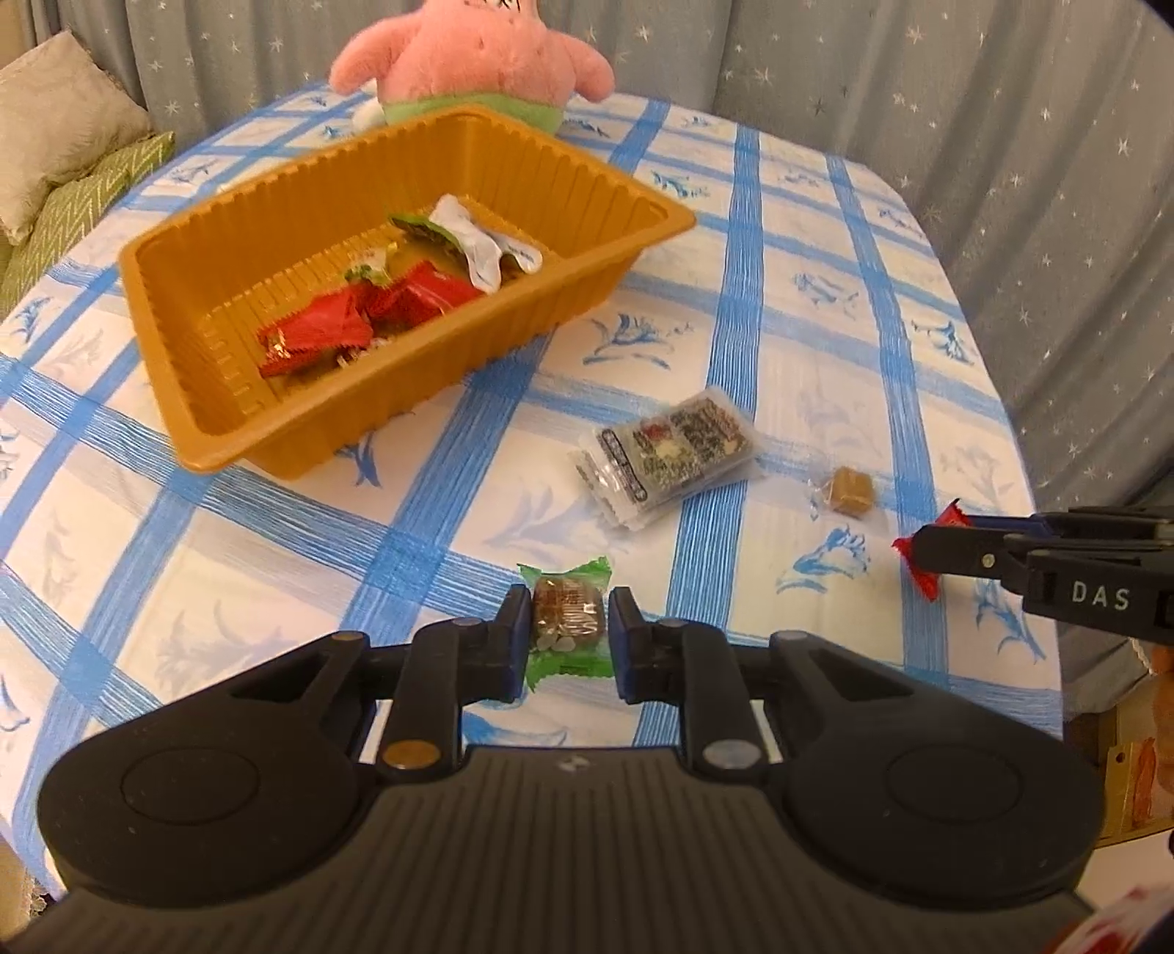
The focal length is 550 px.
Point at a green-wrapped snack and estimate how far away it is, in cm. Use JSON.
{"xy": [565, 621], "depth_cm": 13.9}
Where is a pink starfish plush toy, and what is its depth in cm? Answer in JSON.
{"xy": [469, 58], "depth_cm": 32.4}
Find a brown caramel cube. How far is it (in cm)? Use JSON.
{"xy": [847, 492], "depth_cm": 24.0}
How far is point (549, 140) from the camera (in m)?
0.310
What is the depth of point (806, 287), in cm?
35.5
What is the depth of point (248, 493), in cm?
21.7
